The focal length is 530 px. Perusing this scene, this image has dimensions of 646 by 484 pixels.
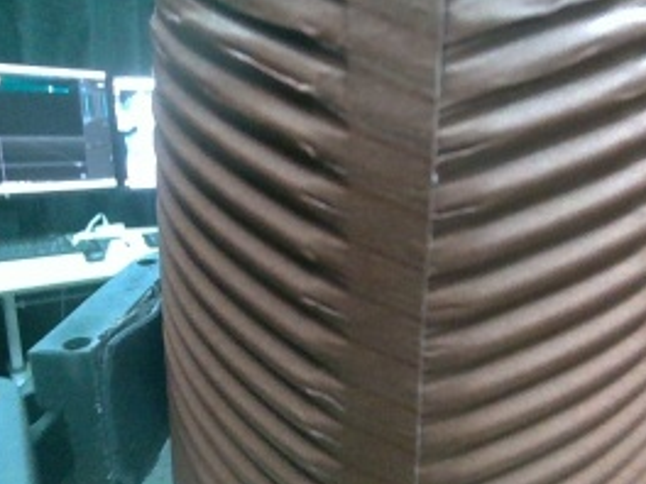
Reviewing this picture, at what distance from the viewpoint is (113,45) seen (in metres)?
1.828

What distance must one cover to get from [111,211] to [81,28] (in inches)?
23.81

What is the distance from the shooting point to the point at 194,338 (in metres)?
0.063

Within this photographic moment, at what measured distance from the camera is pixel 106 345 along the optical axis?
72mm

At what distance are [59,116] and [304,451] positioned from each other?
1.744m

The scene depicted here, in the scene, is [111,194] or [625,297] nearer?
[625,297]

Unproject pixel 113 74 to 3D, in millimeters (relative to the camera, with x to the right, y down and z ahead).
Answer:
(-630, -507, 1644)

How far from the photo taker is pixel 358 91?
0.145 ft

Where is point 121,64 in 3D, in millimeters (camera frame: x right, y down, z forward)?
(-683, -603, 1847)

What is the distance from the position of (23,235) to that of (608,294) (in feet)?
6.136

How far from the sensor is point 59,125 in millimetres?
1583

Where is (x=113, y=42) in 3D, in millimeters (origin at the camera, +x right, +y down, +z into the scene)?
(-700, -671, 1828)

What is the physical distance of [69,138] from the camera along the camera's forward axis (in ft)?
5.260

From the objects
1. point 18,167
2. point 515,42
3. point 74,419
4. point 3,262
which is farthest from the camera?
point 18,167

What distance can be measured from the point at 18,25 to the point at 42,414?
1.970m

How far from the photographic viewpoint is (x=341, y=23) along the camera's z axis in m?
0.043

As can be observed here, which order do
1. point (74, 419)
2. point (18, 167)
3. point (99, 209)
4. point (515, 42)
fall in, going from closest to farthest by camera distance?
point (515, 42) → point (74, 419) → point (18, 167) → point (99, 209)

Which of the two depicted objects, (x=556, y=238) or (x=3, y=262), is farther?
(x=3, y=262)

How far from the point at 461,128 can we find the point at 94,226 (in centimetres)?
181.7

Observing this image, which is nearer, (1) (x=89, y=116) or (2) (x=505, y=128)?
(2) (x=505, y=128)

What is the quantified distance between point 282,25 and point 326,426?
0.038 meters

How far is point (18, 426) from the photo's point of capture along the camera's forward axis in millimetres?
64

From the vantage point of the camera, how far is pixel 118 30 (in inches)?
72.02
